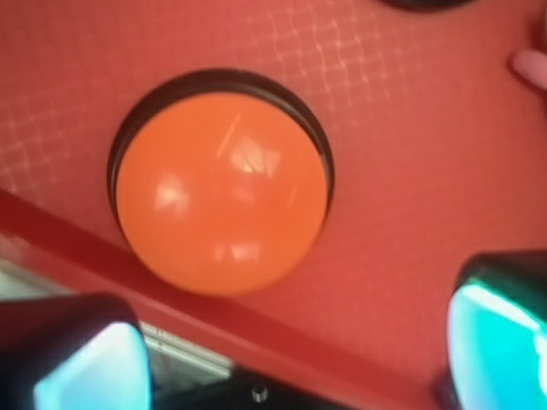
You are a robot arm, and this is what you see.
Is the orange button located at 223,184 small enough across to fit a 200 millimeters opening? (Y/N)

Y

